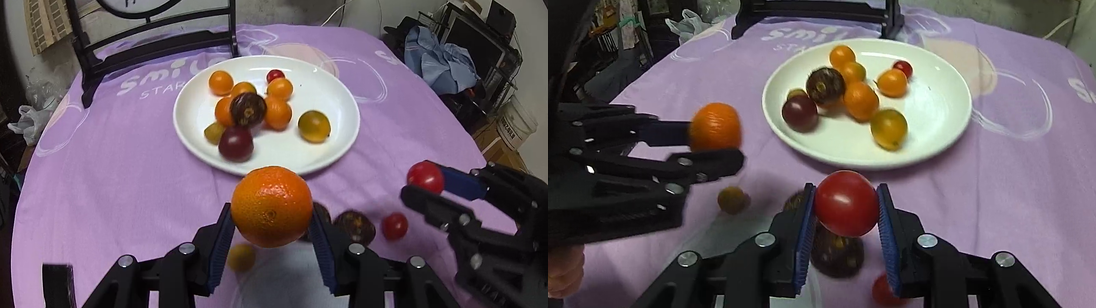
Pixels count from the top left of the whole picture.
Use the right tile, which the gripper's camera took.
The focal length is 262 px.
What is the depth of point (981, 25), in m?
0.485
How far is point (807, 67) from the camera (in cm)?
38.3
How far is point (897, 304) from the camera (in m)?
0.154
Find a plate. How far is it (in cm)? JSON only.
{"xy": [943, 129], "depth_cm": 28.3}
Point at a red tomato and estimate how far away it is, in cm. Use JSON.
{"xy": [846, 203], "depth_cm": 10.3}
